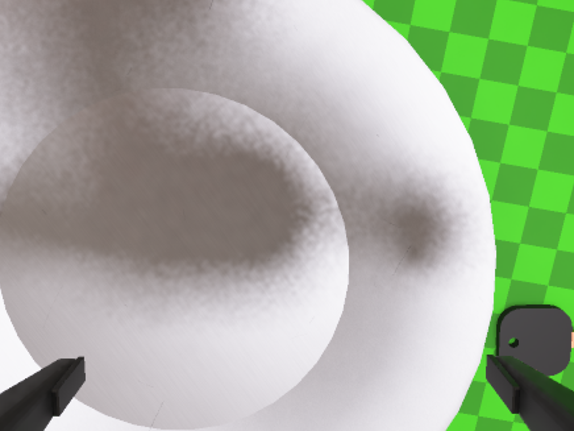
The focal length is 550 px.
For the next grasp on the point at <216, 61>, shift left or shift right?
left
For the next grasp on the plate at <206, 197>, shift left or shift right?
left
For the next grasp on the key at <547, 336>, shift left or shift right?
right
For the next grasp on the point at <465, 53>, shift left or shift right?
right
